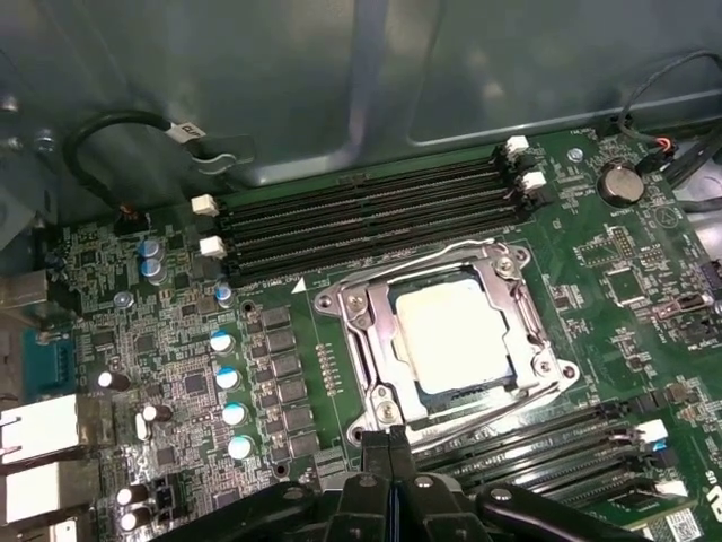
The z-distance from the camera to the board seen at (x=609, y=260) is 21.4 cm.
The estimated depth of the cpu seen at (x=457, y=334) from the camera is 18.6 cm.
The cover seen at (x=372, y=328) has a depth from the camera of 18.7 cm.
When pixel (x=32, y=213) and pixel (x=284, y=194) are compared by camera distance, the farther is pixel (x=284, y=194).
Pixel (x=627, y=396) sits 19.1 cm from the camera.
